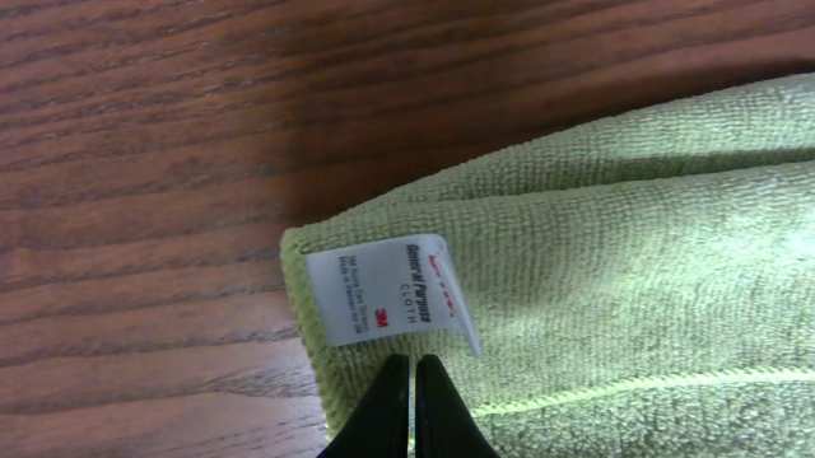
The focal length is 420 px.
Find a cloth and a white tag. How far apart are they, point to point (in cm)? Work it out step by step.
Cloth: pixel (627, 228), depth: about 8.0 cm
White tag: pixel (386, 281), depth: about 7.6 cm
Difference in the image plane: about 4.8 cm
Depth difference = 8.0 - 7.6 = 0.4 cm
Straight-line distance = sqrt(difference in the image plane^2 + depth difference^2) = sqrt(4.8^2 + 0.4^2) = 4.8 cm
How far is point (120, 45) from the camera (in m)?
0.11
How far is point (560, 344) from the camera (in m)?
0.09
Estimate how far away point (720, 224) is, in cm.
8.1
